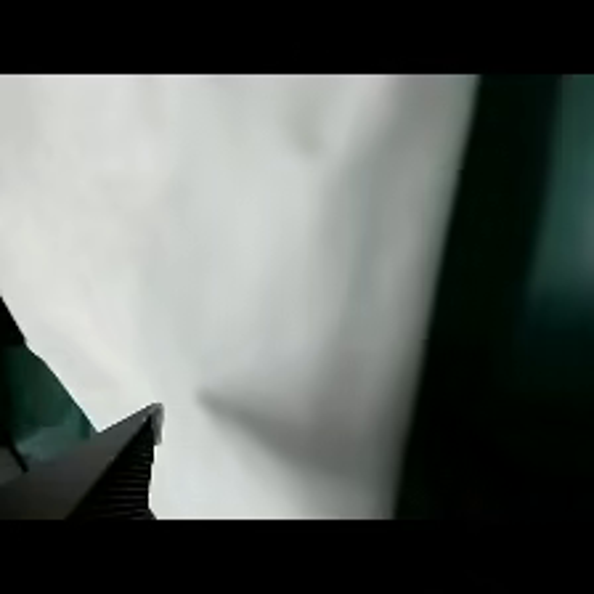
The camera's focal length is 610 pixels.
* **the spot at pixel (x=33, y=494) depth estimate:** 11.3 cm
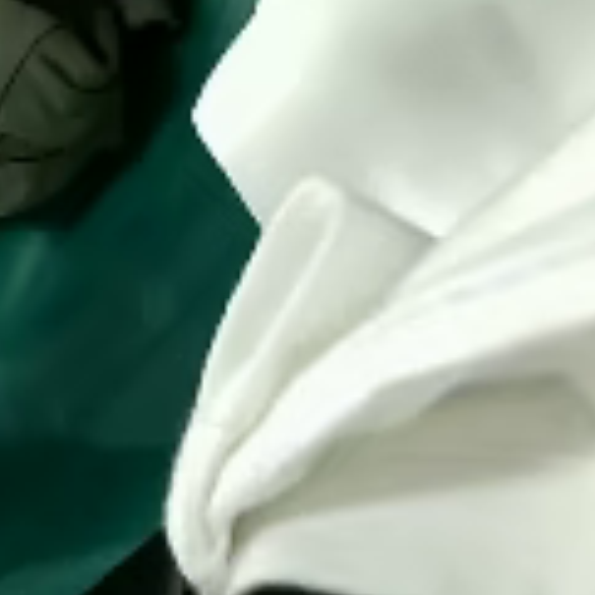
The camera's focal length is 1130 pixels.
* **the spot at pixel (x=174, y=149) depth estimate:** 50.0 cm
